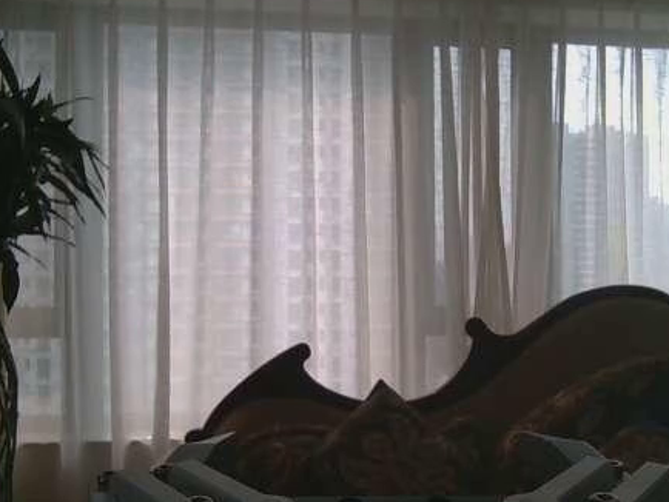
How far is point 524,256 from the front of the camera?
8.232ft

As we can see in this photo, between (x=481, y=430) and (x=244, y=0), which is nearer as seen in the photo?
(x=481, y=430)

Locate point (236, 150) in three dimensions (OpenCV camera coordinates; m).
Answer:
(-0.386, -0.394, 2.436)

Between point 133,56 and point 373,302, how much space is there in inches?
52.95

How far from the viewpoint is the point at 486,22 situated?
8.462 feet

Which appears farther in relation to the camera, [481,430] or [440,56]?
[440,56]

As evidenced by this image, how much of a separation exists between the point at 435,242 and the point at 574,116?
32.07 inches

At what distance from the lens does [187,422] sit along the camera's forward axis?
232.0 cm

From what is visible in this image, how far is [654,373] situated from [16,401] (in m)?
1.772

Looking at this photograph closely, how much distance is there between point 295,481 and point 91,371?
120.1 cm

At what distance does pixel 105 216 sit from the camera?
2.121 m

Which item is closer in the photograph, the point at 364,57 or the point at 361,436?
the point at 361,436

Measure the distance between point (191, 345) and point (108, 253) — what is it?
47.8 cm

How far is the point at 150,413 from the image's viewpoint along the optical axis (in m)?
2.314

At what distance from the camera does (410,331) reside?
242.5 cm

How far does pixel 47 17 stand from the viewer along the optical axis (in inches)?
95.45

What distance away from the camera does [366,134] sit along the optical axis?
8.152ft

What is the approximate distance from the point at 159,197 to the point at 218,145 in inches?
12.09

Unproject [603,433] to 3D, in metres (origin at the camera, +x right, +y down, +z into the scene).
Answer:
(0.717, 0.486, 1.558)

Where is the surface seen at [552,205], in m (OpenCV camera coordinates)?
(0.913, -0.190, 2.540)

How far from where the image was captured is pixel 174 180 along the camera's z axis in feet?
7.888
